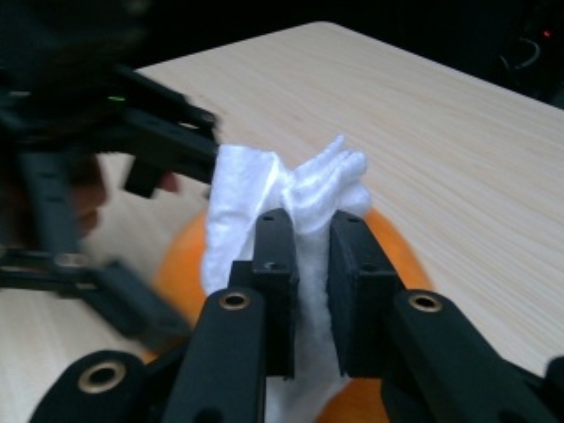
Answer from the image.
> Does the crumpled white wipe @ x=284, y=189 lie farther from the camera than pixel x=434, y=53? True or false?
false
> Does pixel x=164, y=300 lie farther from the camera than pixel x=300, y=321? True or false?
true
> Does pixel x=4, y=233 lie farther from the camera than pixel x=508, y=254? True or false?
false
> Does pixel x=318, y=76 lie farther from the camera than pixel x=533, y=281? True or false?
true
> Length of the straight line joining pixel x=164, y=300 and the crumpled white wipe @ x=284, y=189, in cm?
5.4
> Judging from the image, how far is pixel x=434, y=53 from pixel x=318, y=76, in cm?
124.9
